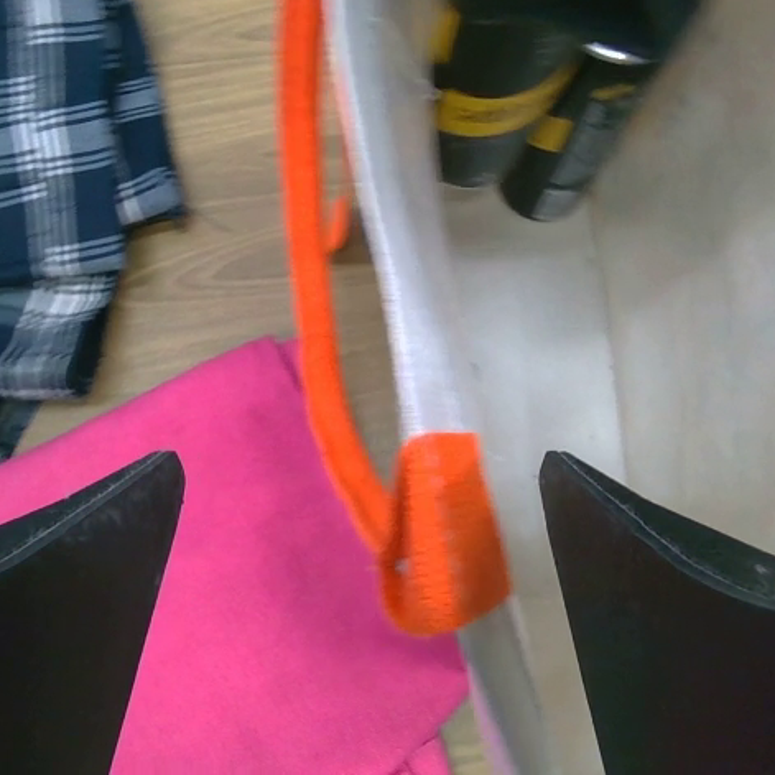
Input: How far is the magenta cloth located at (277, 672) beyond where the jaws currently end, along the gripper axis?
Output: Approximately 1.8 cm
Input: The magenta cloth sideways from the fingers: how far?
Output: 5.0 cm to the left
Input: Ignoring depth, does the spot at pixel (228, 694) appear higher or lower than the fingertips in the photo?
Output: Lower
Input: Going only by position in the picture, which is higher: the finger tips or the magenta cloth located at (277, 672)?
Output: The finger tips
